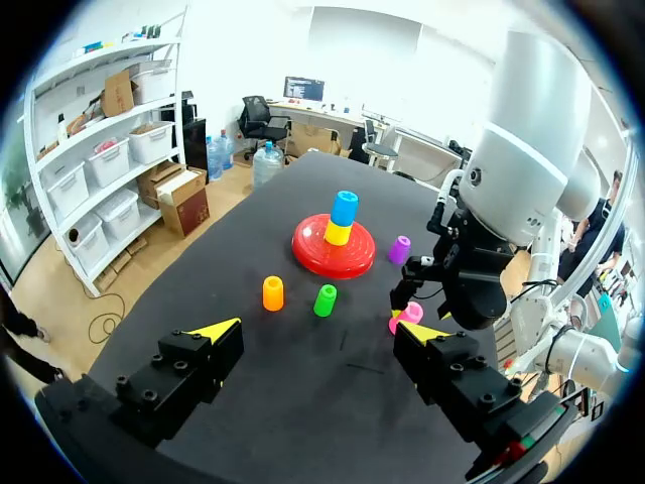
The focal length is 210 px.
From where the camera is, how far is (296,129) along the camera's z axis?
216.7 cm

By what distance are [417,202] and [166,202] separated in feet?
5.193

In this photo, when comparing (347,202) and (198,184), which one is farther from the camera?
(198,184)

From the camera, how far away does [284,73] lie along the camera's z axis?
2321 millimetres

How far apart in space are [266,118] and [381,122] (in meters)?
1.483

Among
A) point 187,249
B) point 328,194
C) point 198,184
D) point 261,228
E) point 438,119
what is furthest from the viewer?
point 438,119

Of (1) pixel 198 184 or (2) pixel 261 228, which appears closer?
(2) pixel 261 228

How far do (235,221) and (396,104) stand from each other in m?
2.697

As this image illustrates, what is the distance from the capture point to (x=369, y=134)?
200.1cm

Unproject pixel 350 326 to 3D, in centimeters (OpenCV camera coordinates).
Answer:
(3.4, 12.6, 31.8)

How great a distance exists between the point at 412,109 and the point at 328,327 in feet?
9.289

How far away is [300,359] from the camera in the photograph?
264mm

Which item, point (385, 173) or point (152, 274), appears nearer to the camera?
point (385, 173)

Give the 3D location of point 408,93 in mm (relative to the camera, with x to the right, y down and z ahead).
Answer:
(1010, -1926, 2028)

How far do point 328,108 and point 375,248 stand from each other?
2.756 m

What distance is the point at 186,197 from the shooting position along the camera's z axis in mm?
1276

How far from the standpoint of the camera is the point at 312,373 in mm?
251

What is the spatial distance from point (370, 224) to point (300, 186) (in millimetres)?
253

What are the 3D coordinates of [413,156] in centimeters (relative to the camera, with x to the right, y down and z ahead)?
(115.7, -121.4, 254.3)

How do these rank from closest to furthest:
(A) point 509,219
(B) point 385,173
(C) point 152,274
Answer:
(A) point 509,219
(B) point 385,173
(C) point 152,274

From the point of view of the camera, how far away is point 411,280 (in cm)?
23.9

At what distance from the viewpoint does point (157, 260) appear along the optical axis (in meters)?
1.166

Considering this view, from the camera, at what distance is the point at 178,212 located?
1245 mm
